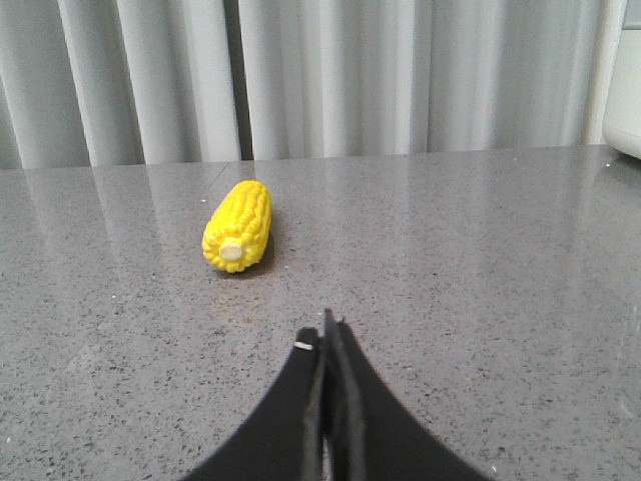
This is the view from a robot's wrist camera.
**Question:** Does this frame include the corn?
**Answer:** yes

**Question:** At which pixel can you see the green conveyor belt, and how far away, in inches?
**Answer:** I can't find the green conveyor belt in this picture.

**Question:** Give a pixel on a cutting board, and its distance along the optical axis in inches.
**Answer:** I'd need a view that shows the cutting board, and this one doesn't.

